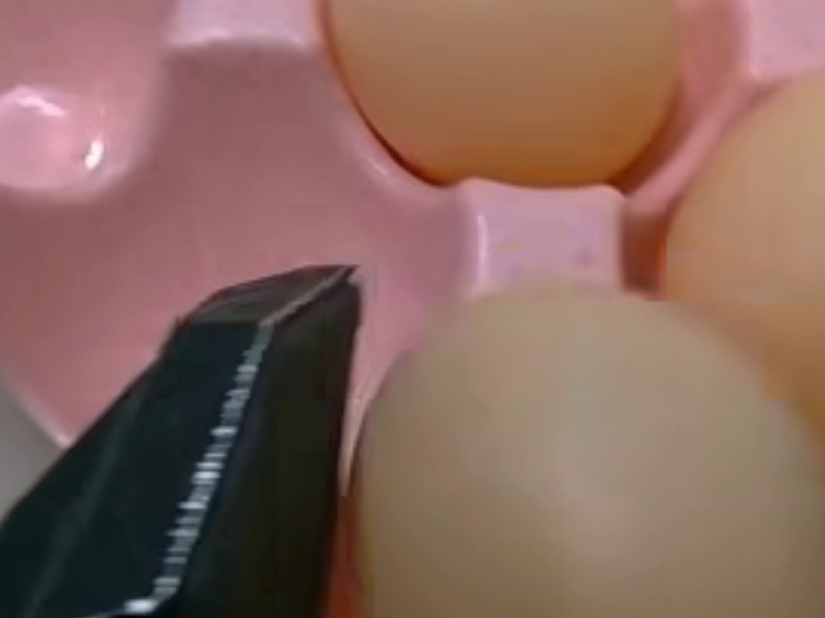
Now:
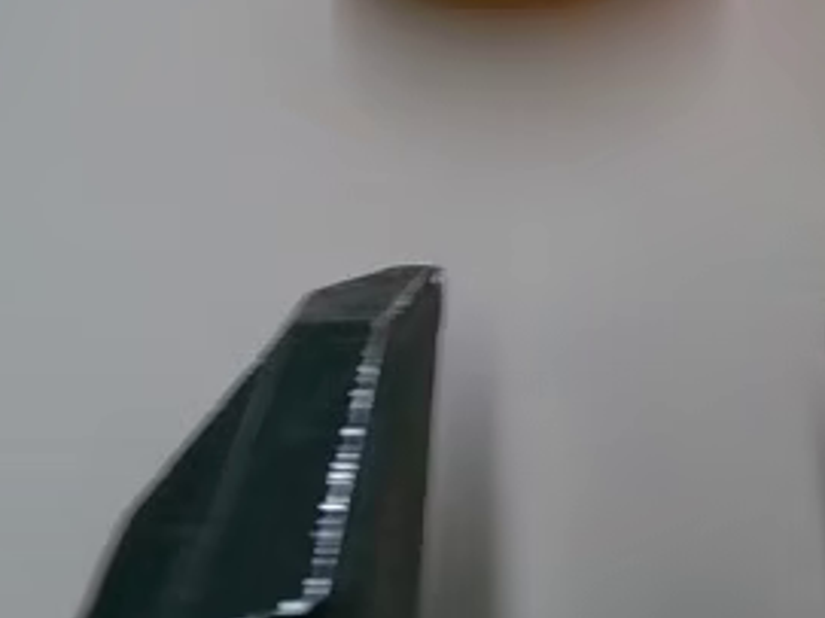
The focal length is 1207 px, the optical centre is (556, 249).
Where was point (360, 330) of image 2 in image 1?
on the gripper
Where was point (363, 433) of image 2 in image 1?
on the gripper
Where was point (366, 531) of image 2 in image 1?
on the gripper
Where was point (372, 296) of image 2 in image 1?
on the gripper
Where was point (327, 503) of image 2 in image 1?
on the gripper
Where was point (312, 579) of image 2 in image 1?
on the gripper
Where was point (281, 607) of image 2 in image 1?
on the gripper
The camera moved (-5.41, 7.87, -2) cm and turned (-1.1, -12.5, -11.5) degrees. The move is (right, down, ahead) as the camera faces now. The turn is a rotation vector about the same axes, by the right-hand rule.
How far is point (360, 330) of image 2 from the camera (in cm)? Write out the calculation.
Same point in image 1: it moves with the camera, so can't triangulate
Estimated depth ≈ 8.1 cm
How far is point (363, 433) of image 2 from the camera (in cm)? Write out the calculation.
Same point in image 1: it moves with the camera, so can't triangulate
Estimated depth ≈ 7.0 cm
